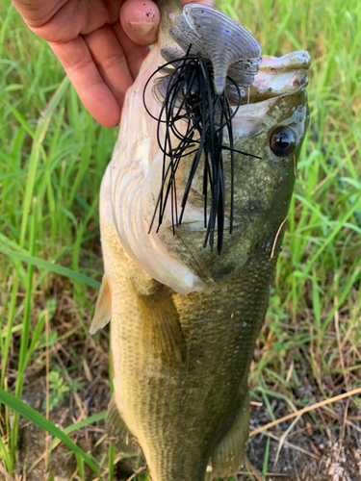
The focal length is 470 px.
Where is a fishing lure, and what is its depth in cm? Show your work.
Position in the image: (201, 109)
Edge pixels: (203, 245), (211, 7)
Apparent size = √((211 − 203)² + (245 − 7)²) = 238 px
True size ≈ 11.5 cm
Depth = focal length × true size / apparent size = 470 × 11.5 / 238 = 22.7 cm
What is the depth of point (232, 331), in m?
0.295
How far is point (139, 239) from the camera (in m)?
0.266
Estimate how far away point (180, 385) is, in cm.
30.9
